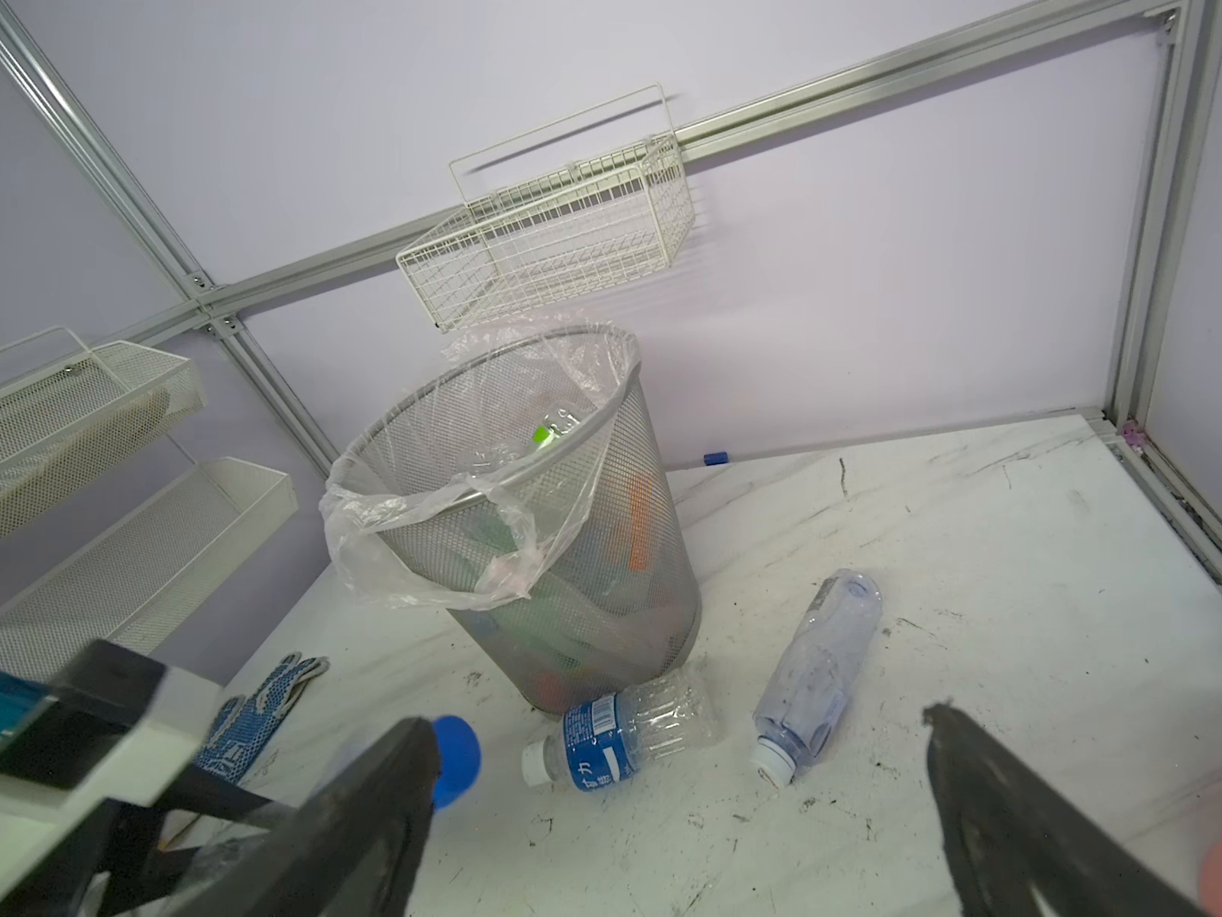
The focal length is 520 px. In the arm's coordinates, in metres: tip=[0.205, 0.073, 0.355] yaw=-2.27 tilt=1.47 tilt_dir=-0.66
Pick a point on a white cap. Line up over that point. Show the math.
White cap: at (777, 766)
Where the gripper would land: below the image
Offset right in the image: about -0.018 m
Offset up in the image: about 0.147 m
Image right, in the arm's axes = (cos(yaw), sin(yaw)) = (cos(-2.27), sin(-2.27)) = (-0.644, -0.765)
Image up, in the arm's axes = (-sin(yaw), cos(yaw)) = (0.765, -0.644)
Move = offset right * image right + offset up * image up = -0.018 * (-0.644, -0.765) + 0.147 * (0.765, -0.644) = (0.124, -0.081) m
Goal = tip + move = (0.205, 0.073) + (0.124, -0.081) = (0.329, -0.008) m
Length of the move = sqrt(0.124^2 + (-0.081)^2) = 0.148 m
Lined up to begin with (within 0.02 m)? 0.148 >= 0.02, so no
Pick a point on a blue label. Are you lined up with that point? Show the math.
Blue label: at (599, 762)
Where the gripper would land: below the image
Offset right in the image: about -0.156 m
Offset up in the image: about 0.165 m
Image right, in the arm's axes = (cos(yaw), sin(yaw)) = (cos(-2.27), sin(-2.27)) = (-0.644, -0.765)
Image up, in the arm's axes = (-sin(yaw), cos(yaw)) = (0.765, -0.644)
Move = offset right * image right + offset up * image up = -0.156 * (-0.644, -0.765) + 0.165 * (0.765, -0.644) = (0.227, 0.013) m
Goal = tip + move = (0.205, 0.073) + (0.227, 0.013) = (0.432, 0.086) m
Length of the move = sqrt(0.227^2 + 0.013^2) = 0.227 m
Lined up (within 0.02 m)? 0.227 >= 0.02, so no
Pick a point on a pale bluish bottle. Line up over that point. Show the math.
Pale bluish bottle: at (802, 704)
Where the gripper would land: below the image
Offset right in the image: about 0.010 m
Offset up in the image: about 0.182 m
Image right, in the arm's axes = (cos(yaw), sin(yaw)) = (cos(-2.27), sin(-2.27)) = (-0.644, -0.765)
Image up, in the arm's axes = (-sin(yaw), cos(yaw)) = (0.765, -0.644)
Move = offset right * image right + offset up * image up = 0.010 * (-0.644, -0.765) + 0.182 * (0.765, -0.644) = (0.133, -0.125) m
Goal = tip + move = (0.205, 0.073) + (0.133, -0.125) = (0.338, -0.052) m
Length of the move = sqrt(0.133^2 + (-0.125)^2) = 0.183 m
Lined up to begin with (within 0.02 m)? 0.183 >= 0.02, so no
